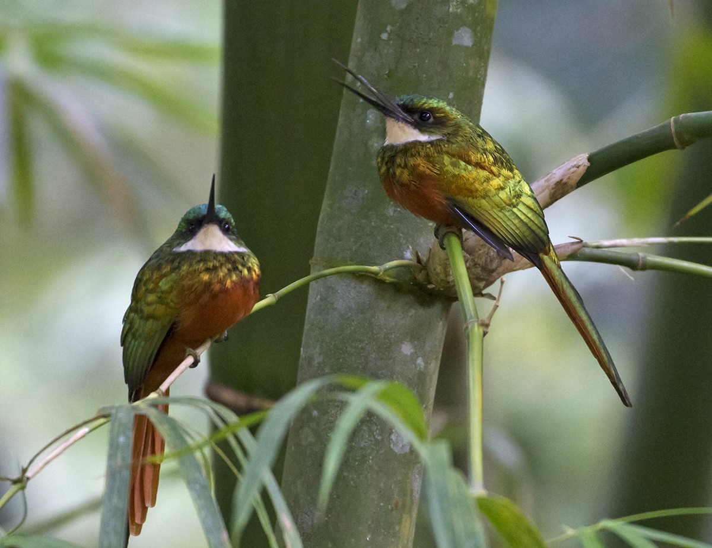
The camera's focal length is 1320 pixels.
The distance separating the narrow green leaf seen at (x=269, y=450) and the light green plant stalk seen at (x=472, y=360) is roughly 14.2 centimetres.
The longest visible dimension of the light green plant stalk seen at (x=472, y=360) is 14.6 centimetres.
To fit around the light green plant stalk seen at (x=472, y=360), the fingers should spread 0.7 centimetres.
The depth of the narrow green leaf seen at (x=269, y=450) is 66.9 centimetres.
